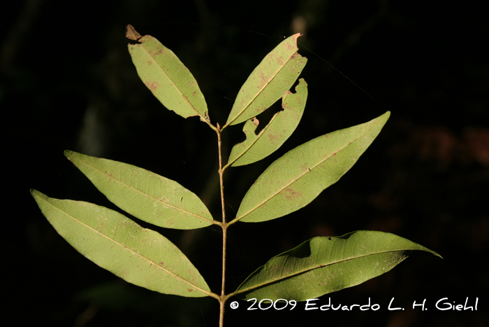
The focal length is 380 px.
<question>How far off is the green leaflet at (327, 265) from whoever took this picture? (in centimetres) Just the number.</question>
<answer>14.7</answer>
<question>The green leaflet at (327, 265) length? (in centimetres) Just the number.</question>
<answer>8.0</answer>
